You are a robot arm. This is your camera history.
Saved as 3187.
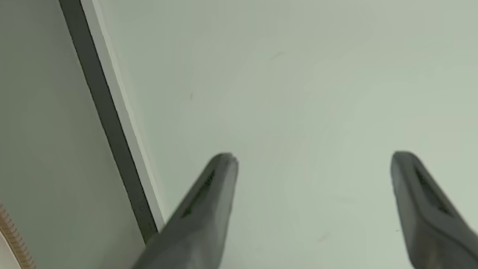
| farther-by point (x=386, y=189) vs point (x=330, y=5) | 13 cm |
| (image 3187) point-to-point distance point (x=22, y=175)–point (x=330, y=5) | 55 cm |
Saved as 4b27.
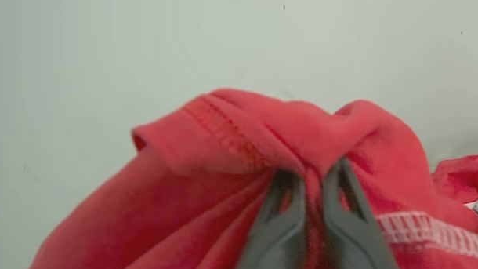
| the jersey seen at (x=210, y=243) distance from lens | 9 cm |
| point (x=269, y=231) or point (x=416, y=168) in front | point (x=269, y=231) |
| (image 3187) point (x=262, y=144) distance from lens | 76 cm |
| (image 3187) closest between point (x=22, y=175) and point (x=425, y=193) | point (x=425, y=193) |
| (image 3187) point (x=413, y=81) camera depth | 63 cm |
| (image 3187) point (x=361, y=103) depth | 67 cm |
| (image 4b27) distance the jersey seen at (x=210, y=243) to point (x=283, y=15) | 63 cm |
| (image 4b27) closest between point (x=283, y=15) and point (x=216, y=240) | point (x=216, y=240) |
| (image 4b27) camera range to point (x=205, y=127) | 10 cm |
